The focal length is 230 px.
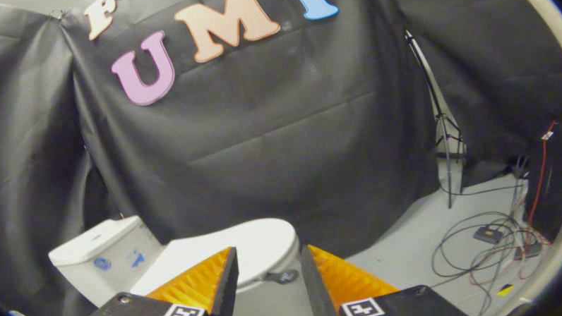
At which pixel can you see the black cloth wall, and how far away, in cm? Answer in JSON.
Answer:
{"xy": [251, 128], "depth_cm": 76.7}

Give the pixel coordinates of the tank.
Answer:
(103, 252)

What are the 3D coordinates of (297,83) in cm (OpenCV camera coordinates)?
(5.9, -29.4, 74.7)

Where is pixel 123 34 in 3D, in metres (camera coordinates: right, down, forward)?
(-0.720, -0.644, 0.690)

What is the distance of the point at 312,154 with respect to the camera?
2.555 feet

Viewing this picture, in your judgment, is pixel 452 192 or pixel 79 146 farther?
pixel 452 192

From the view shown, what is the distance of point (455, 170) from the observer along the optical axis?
1.049 metres

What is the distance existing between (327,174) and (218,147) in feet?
1.317

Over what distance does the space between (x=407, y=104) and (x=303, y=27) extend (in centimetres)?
52.7

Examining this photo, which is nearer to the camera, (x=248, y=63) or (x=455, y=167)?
(x=248, y=63)

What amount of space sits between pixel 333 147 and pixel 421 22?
0.698m

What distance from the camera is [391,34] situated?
2.279 ft

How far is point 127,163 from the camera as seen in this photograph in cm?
77.2

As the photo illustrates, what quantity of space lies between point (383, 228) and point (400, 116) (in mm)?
568

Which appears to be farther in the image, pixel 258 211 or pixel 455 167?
pixel 455 167

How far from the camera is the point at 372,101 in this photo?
2.423 feet

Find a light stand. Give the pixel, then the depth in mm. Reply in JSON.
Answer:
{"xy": [444, 128], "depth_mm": 831}

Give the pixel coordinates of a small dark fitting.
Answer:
(283,276)

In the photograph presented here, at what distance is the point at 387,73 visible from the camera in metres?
0.723

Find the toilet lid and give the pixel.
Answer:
[255, 245]

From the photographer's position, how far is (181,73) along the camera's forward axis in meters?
0.734

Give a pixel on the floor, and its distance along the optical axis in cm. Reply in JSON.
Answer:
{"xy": [414, 234], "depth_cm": 86.1}

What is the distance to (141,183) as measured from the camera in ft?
2.579
